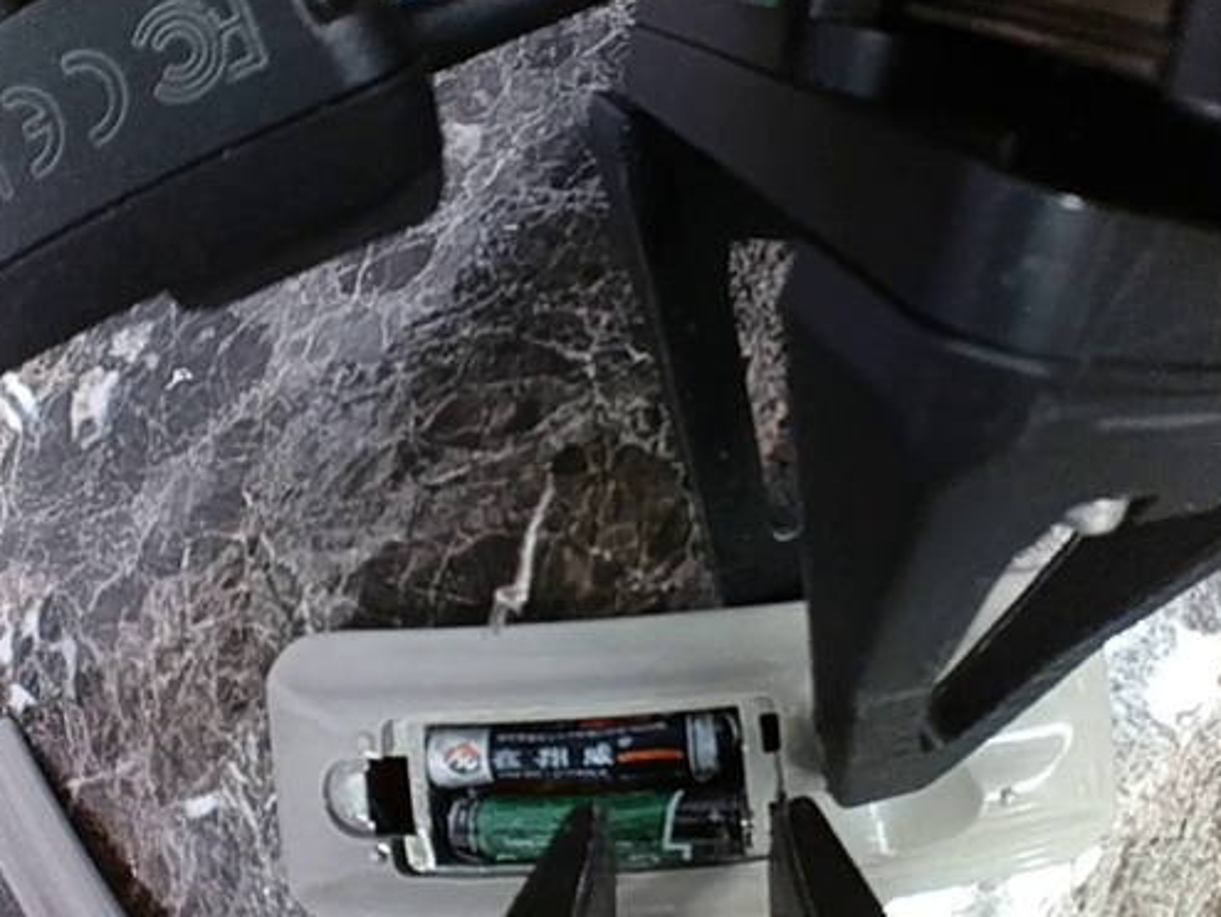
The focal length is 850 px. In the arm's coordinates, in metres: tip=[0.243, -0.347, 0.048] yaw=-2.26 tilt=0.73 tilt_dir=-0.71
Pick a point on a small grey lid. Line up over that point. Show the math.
Small grey lid: pixel (28, 853)
Where the gripper would land: (691, 816)
Gap right in the picture: about -0.128 m
Gap up in the picture: about -0.027 m
Picture right, in the arm's axes = (cos(yaw), sin(yaw)) = (cos(-2.26), sin(-2.26)) = (-0.636, -0.772)
Picture up, in the arm's axes = (-sin(yaw), cos(yaw)) = (0.772, -0.636)
Move = gap right * picture right + gap up * picture up = -0.128 * (-0.636, -0.772) + (-0.027) * (0.772, -0.636) = (0.061, 0.116) m
Goal = tip + move = (0.243, -0.347) + (0.061, 0.116) = (0.304, -0.231) m
Distance to move = sqrt(0.061^2 + 0.116^2) = 0.131 m
Lined up to begin with (within 0.02 m)? 0.131 >= 0.02, so no
